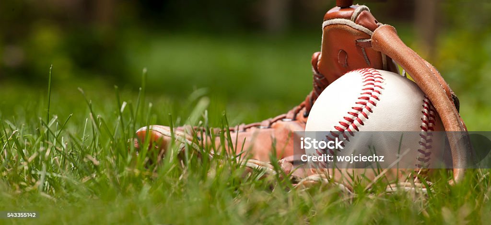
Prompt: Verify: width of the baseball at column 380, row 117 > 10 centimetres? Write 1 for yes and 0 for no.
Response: 0

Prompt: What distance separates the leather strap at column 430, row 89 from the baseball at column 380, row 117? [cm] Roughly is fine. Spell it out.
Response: three centimetres

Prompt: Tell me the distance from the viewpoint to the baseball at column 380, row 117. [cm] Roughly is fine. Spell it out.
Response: forty centimetres

